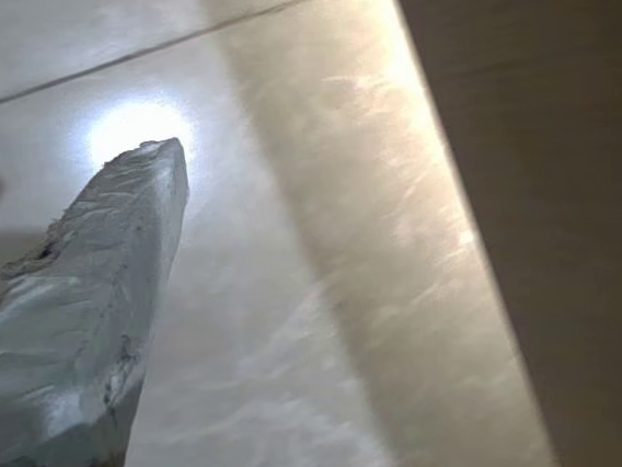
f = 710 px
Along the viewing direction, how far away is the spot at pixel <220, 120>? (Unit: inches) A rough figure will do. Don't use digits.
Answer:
twenty-four inches
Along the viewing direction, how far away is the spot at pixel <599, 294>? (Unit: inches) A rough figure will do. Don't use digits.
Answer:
fifteen inches
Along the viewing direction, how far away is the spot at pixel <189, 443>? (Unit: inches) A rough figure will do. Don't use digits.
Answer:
twenty-five inches
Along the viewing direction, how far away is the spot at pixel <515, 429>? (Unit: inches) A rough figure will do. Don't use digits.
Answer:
thirty inches
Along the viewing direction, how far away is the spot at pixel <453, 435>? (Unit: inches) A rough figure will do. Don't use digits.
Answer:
twenty-nine inches
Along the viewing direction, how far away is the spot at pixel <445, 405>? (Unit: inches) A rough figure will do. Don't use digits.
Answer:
twenty-eight inches
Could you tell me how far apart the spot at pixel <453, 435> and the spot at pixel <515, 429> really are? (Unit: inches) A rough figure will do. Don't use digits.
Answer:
three inches
